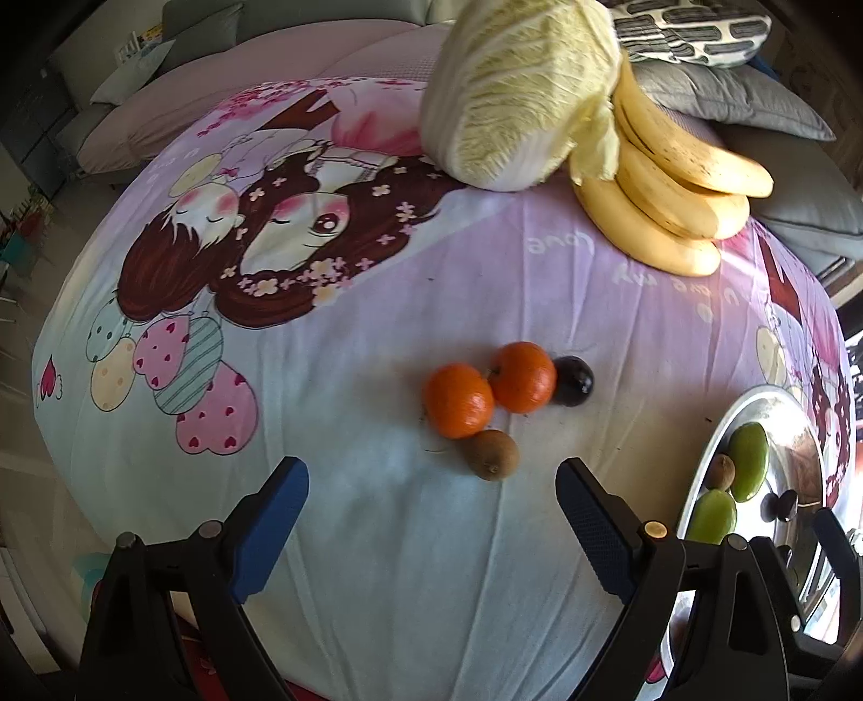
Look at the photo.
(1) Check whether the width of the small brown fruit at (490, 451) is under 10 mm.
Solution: No
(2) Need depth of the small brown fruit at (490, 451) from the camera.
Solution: Approx. 6.0 in
